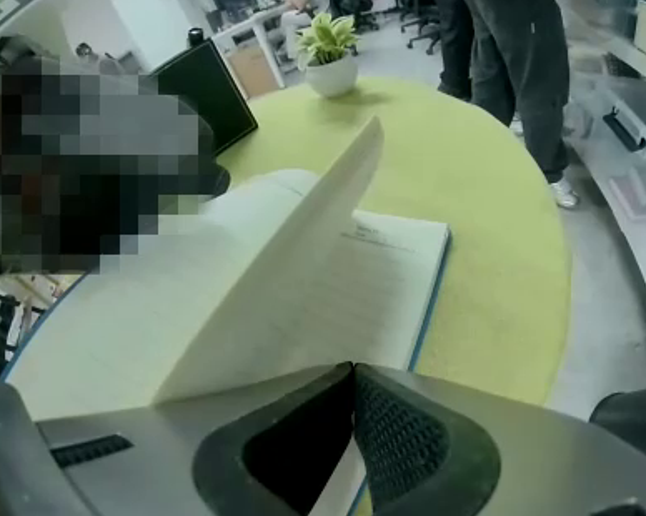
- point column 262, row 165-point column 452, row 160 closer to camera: point column 452, row 160
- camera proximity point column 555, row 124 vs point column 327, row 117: point column 327, row 117
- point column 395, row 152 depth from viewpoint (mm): 189
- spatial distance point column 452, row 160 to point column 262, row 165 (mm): 178
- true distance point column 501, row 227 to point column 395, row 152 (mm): 105
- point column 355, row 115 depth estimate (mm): 239
